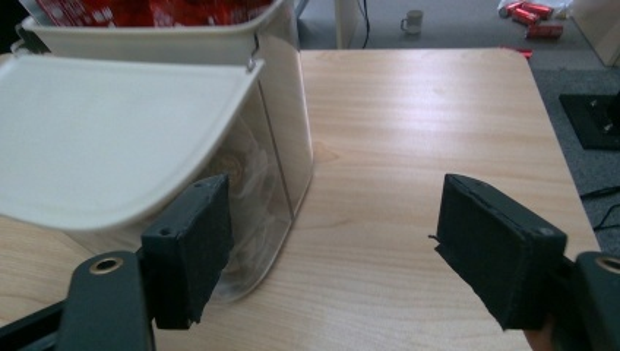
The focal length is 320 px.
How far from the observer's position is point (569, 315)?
0.205 feet

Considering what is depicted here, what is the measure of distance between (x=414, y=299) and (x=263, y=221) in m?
0.098

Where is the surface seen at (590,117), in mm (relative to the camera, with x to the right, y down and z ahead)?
(1027, -210, 1155)

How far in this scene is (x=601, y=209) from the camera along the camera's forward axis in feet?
3.073

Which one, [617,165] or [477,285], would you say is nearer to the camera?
[477,285]

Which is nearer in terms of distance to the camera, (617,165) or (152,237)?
(152,237)

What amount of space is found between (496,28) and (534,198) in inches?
73.75

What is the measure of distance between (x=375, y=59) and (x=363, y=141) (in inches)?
5.53

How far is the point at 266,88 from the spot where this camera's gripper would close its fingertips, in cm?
7.0

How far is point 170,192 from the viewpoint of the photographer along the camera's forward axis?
0.112 meters

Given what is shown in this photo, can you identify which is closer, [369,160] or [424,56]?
[369,160]

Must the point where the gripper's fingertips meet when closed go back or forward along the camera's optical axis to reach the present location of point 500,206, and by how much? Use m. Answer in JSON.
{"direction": "back", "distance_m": 0.036}

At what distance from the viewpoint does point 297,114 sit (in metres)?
0.204

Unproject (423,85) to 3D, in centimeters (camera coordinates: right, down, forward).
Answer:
(11.5, -9.0, 32.0)

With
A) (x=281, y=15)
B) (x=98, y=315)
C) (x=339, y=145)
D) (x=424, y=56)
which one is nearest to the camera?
(x=98, y=315)

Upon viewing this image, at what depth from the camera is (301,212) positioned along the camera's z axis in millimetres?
235

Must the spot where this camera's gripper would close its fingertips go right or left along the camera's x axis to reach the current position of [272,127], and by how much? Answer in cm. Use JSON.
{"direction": "left", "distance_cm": 2.8}

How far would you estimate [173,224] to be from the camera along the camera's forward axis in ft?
0.227

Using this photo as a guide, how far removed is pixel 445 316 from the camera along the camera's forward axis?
174 millimetres

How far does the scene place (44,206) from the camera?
0.115 m

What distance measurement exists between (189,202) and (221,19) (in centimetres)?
9.5

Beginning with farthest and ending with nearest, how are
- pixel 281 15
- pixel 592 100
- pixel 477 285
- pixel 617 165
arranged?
pixel 592 100
pixel 617 165
pixel 281 15
pixel 477 285

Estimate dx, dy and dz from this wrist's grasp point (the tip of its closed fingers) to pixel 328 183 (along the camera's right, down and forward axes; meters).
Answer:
(0.006, 0.000, 0.138)

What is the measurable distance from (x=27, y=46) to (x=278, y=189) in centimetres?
16.9

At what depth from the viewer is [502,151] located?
24.8cm

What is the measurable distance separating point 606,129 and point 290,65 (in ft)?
4.614

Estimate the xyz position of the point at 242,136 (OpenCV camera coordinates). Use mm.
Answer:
(-31, -17, 145)
